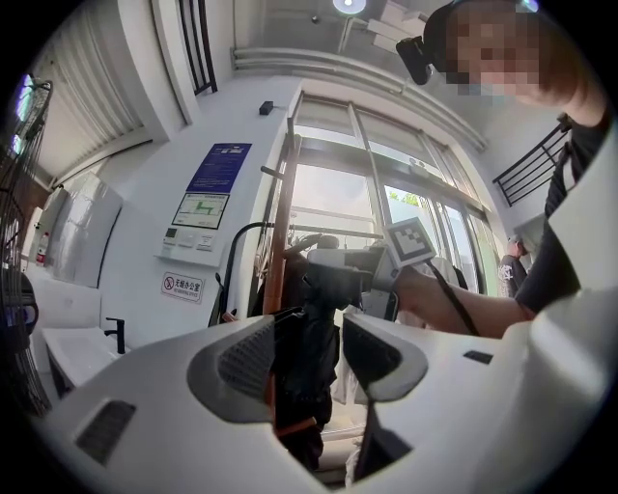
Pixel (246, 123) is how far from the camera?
945 mm.
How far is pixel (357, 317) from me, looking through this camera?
98 mm.
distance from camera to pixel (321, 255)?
230 mm.
